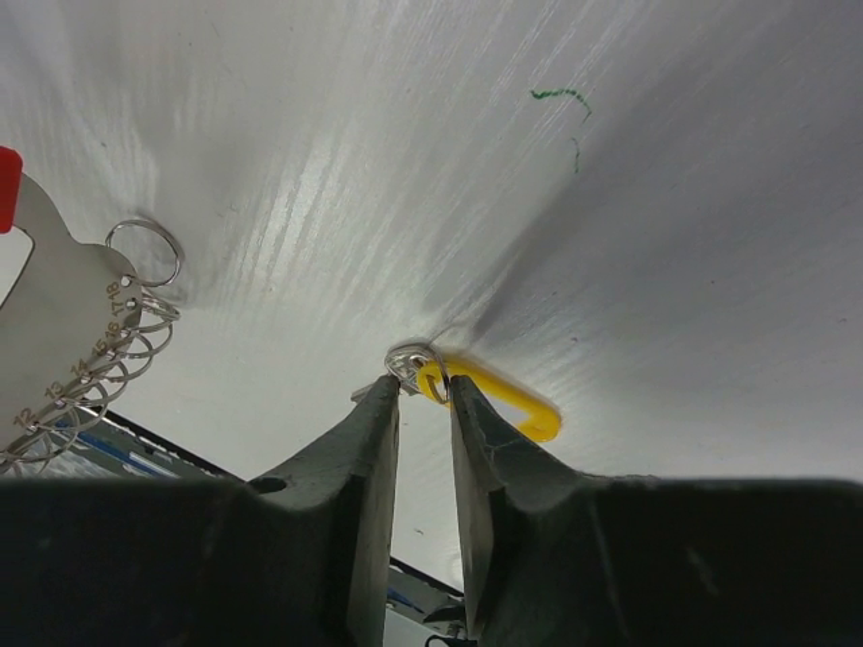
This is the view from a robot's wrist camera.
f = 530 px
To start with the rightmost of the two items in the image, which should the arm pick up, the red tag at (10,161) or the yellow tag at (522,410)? the yellow tag
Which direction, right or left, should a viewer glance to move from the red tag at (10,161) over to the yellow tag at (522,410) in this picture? right
